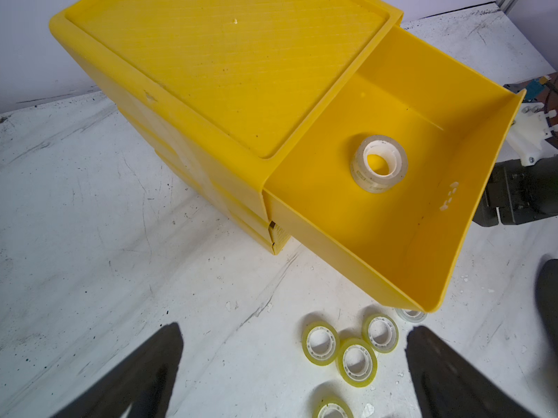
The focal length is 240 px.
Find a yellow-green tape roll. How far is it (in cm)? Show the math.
Location: (319, 340)
Opposite edges: (301, 343), (338, 343)
Span in the image = 338 − 301 = 37 px
True span ≈ 4.6 cm
Distance = focal length × true span / span in the image = 240 × 4.6 / 37 = 29.8 cm
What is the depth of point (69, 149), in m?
0.389
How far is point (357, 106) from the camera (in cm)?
24.5
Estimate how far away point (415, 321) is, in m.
0.317
